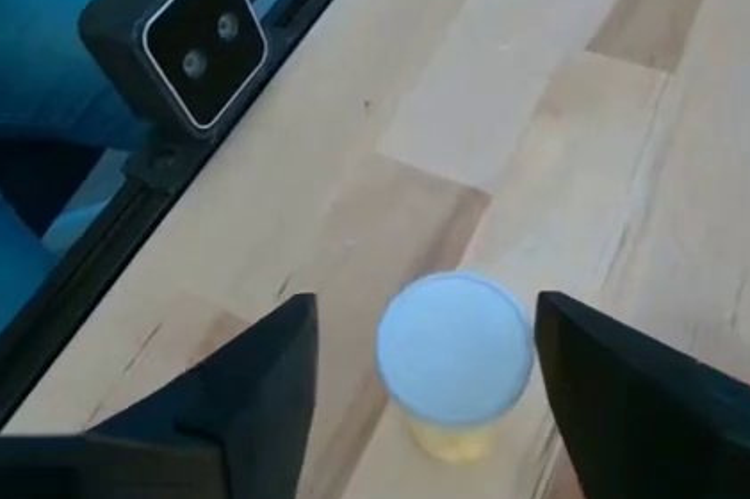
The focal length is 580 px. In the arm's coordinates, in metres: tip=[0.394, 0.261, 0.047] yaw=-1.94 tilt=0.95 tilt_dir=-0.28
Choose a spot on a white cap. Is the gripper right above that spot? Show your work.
White cap: pixel (455, 339)
Spot straight below the gripper: (439, 313)
Gap right in the image: about 0.002 m
Gap up in the image: about -0.008 m
Image right, in the arm's axes = (cos(yaw), sin(yaw)) = (cos(-1.94), sin(-1.94)) = (-0.361, -0.933)
Image up, in the arm's axes = (-sin(yaw), cos(yaw)) = (0.933, -0.361)
Move = gap right * image right + gap up * image up = 0.002 * (-0.361, -0.933) + (-0.008) * (0.933, -0.361) = (-0.008, 0.001) m
New position = tip + move = (0.394, 0.261) + (-0.008, 0.001) = (0.386, 0.262) m
Distance to move = sqrt((-0.008)^2 + 0.001^2) = 0.008 m
Lined up (within 0.02 m)? 0.008 < 0.02, so yes
